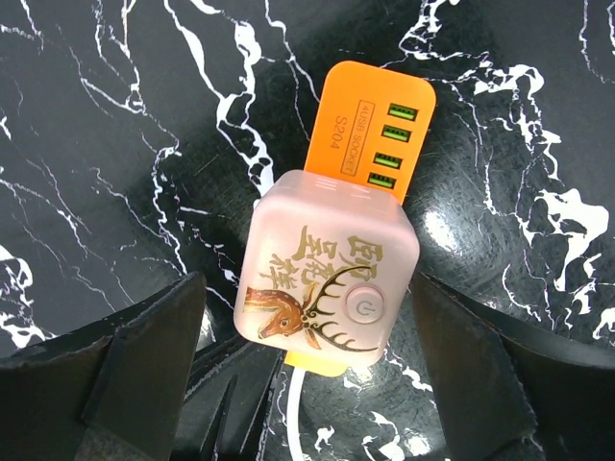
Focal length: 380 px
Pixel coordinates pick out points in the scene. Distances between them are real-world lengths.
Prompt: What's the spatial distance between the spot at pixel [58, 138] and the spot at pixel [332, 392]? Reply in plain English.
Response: Going straight from the spot at pixel [58, 138] to the spot at pixel [332, 392] covers 9.1 inches.

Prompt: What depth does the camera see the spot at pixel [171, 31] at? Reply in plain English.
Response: The estimated depth of the spot at pixel [171, 31] from the camera is 7.7 inches.

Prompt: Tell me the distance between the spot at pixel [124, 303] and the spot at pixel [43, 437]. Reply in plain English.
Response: A string stretched from the spot at pixel [124, 303] to the spot at pixel [43, 437] would measure 8.0 inches.

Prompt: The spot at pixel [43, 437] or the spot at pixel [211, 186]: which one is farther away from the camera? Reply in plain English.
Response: Of the two, the spot at pixel [43, 437] and the spot at pixel [211, 186], the farther is the spot at pixel [211, 186].

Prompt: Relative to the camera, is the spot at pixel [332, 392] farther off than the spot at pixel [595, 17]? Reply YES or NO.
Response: YES

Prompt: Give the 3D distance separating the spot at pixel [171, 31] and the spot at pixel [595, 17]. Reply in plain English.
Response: distance from the spot at pixel [171, 31] to the spot at pixel [595, 17] is roughly 8.0 inches

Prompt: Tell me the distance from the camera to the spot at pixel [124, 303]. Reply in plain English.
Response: The depth at the spot at pixel [124, 303] is 9.9 inches.

